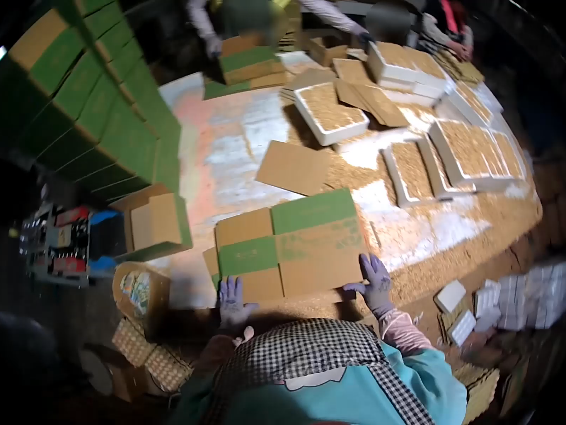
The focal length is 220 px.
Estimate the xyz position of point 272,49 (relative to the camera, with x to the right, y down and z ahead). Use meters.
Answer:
(-0.045, -0.799, 0.851)

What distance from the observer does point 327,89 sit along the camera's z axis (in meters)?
0.70

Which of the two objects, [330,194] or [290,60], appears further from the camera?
[290,60]

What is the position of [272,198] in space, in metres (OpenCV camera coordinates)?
(-0.034, -0.047, 0.739)

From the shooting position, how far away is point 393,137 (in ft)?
2.51

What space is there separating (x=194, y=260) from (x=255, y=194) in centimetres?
31.1

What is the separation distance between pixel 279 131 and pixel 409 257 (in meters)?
0.67

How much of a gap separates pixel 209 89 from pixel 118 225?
794 millimetres

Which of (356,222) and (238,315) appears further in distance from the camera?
(356,222)

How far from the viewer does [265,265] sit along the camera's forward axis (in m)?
0.60

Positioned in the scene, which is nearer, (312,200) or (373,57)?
(312,200)

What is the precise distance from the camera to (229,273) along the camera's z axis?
0.62 m

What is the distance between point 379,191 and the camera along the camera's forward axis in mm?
726

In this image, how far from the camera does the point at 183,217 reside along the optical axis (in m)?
0.68

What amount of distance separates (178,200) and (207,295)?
336 millimetres

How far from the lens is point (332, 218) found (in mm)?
600

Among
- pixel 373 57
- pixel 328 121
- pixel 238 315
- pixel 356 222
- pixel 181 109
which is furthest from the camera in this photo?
pixel 181 109

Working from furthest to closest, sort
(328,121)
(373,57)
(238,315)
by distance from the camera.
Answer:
1. (373,57)
2. (328,121)
3. (238,315)

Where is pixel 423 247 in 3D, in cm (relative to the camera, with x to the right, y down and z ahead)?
(50.0, 12.5, 65.0)

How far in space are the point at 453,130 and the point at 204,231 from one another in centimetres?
96.4

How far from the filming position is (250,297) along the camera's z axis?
0.58 m

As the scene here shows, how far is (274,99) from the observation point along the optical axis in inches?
34.54

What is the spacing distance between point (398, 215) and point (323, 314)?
0.43m
